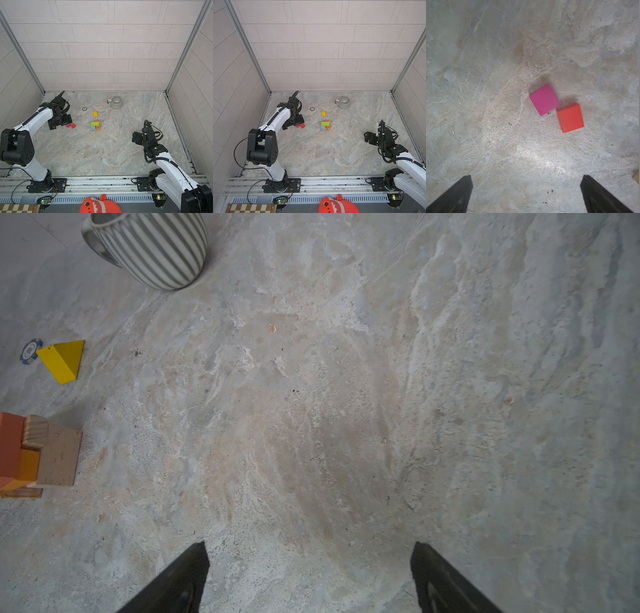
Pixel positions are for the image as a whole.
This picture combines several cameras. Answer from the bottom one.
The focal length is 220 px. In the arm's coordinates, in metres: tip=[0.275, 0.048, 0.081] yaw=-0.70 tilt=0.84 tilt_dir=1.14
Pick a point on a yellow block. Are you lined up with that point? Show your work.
Yellow block: at (62, 360)
Going straight down, the gripper lands at: (334, 539)
Error right in the picture ≈ -0.329 m
Error up in the picture ≈ 0.187 m
Picture right, in the arm's axes = (cos(yaw), sin(yaw)) = (cos(-0.70), sin(-0.70)) = (0.765, -0.644)
Picture up, in the arm's axes = (-sin(yaw), cos(yaw)) = (0.644, 0.765)
Move = error right × picture right + error up × picture up = -0.329 × (0.765, -0.644) + 0.187 × (0.644, 0.765) = (-0.131, 0.355) m
Target = tip + move = (0.275, 0.048) + (-0.131, 0.355) = (0.144, 0.403) m
Length of the move = √((-0.131)² + 0.355²) = 0.378 m
Lined up (within 0.02 m)? 0.378 ≥ 0.02, so no
